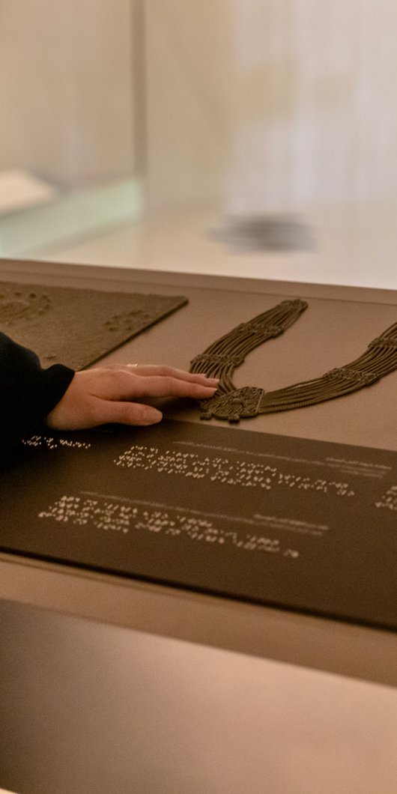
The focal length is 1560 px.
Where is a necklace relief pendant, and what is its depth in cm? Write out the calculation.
Location: (234, 404)
Opposite edges: (201, 413), (264, 395)
Size in pixels = √((264 − 201)² + (413 − 395)²) = 66 px
Actual size ≈ 6.2 cm
Depth = focal length × actual size ÷ size in pixels = 1560 × 6.2 ÷ 66 = 146.5 cm
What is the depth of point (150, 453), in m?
1.37
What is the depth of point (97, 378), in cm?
144.4
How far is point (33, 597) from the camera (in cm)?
117.4
